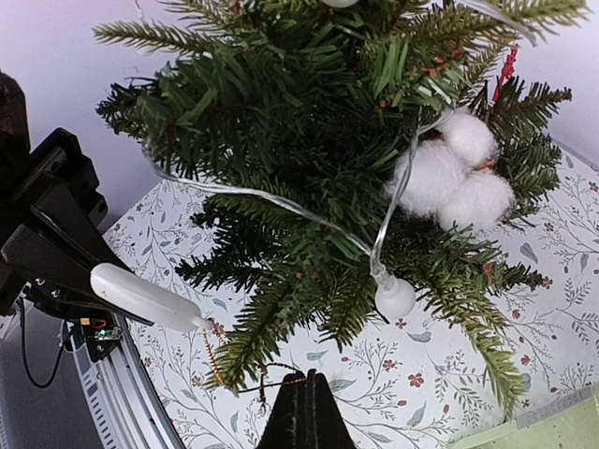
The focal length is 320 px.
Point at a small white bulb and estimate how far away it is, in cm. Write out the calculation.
Pixel: (396, 295)
Edges: (380, 312), (409, 283)
Apparent size = √((409 − 380)² + (312 − 283)²) = 41 px
Physical size ≈ 1.5 cm
Depth = focal length × physical size ÷ apparent size = 320 × 1.5 ÷ 41 = 11.7 cm
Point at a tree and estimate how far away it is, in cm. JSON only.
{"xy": [294, 100], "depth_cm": 9.4}
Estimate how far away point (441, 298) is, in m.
0.111
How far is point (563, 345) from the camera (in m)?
0.261
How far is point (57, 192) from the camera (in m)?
0.119
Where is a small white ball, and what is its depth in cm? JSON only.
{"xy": [483, 198], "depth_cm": 11.6}
